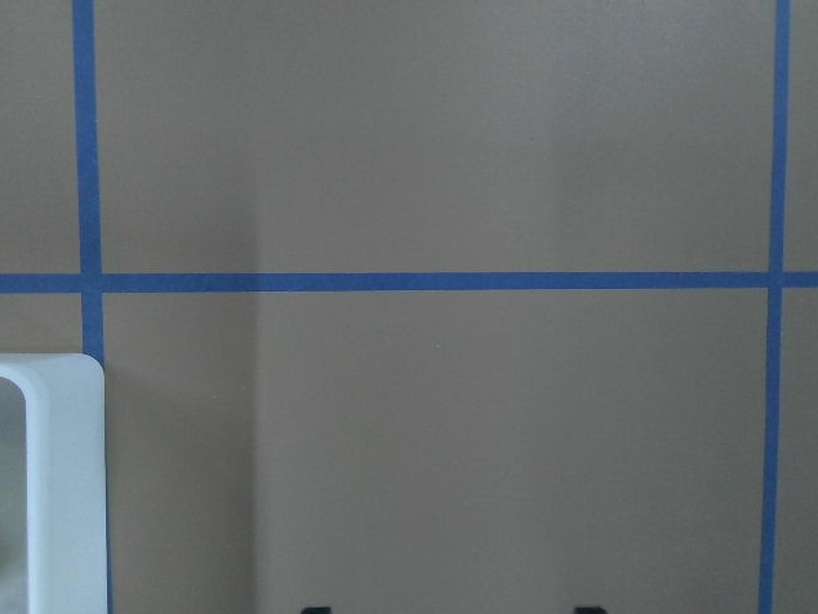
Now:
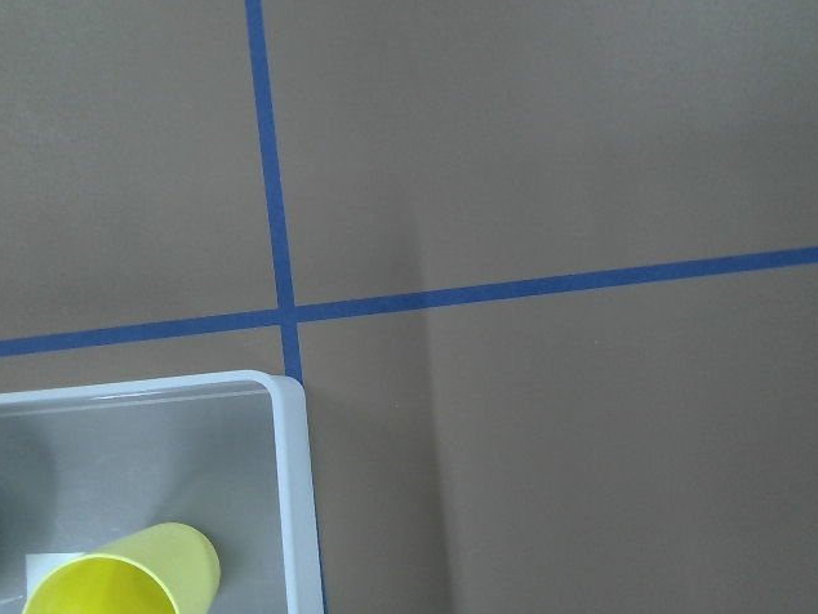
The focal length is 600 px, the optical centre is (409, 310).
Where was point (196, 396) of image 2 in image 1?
out of view
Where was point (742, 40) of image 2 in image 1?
[713, 20]
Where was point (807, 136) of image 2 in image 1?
[753, 147]
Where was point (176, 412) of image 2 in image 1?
out of view
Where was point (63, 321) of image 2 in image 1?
out of view
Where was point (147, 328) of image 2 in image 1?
out of view
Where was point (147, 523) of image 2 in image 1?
out of view
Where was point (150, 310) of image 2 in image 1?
out of view
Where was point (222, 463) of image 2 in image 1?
out of view
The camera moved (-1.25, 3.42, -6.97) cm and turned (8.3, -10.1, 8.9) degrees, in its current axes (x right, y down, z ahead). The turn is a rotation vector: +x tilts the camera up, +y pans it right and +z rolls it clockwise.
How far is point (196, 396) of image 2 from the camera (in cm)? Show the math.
Same point in image 1: out of view, so can't triangulate
Estimated depth ≈ 39.5 cm
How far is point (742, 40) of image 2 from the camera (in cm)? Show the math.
Same point in image 1: (713, 20)
Lens distortion: small
Without the rotation = (713, 20) rotated by (-8.3, 10.1, -8.9) degrees = (787, 45)
Parallax in x = 787 - 742 = 45 px
Pixels from centre = 787 - 409 = 378 px
Depth = (focal length * move right - pixels from centre * move ahead) / parallax = (600 * (-1.25) - 378 * (-6.97)) / 45 = (-750 - (-2634.66)) / 45 = 1884.66 / 45 = 41.9 cm
